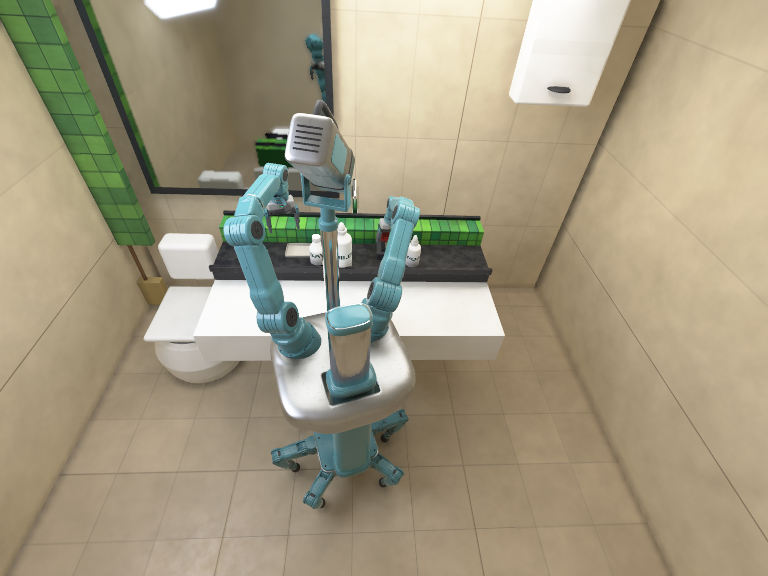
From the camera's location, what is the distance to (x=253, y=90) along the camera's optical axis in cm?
202.1

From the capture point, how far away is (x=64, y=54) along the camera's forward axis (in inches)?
68.07

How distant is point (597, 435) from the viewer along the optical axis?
229.3 centimetres

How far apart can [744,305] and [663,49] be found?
4.209ft

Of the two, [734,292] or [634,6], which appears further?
[634,6]

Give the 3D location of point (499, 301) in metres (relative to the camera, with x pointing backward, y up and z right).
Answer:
(-3.057, -0.105, 0.902)

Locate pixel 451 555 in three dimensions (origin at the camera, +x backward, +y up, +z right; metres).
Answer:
(-1.822, -1.245, 0.314)

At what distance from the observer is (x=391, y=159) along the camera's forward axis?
236.8 centimetres

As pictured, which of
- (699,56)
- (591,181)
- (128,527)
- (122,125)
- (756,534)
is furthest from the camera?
(591,181)

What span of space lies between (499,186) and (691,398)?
1.524m

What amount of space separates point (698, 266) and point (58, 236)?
300.2cm

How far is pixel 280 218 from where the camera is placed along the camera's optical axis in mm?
2043

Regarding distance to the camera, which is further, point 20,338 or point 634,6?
point 634,6

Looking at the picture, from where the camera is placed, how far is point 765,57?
4.641ft

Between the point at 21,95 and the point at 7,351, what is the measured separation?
1.129 metres

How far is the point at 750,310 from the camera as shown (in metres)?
1.461

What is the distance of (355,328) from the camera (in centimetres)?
111.0

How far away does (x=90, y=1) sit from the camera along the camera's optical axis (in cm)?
173.9

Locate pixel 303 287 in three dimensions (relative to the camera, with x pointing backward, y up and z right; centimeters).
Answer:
(-191.0, 0.2, -39.3)

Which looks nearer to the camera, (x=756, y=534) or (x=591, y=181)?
(x=756, y=534)

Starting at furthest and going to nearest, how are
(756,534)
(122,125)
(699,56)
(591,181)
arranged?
1. (591,181)
2. (122,125)
3. (699,56)
4. (756,534)

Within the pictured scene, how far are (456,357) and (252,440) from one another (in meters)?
1.225

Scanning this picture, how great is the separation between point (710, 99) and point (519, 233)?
1.292 m
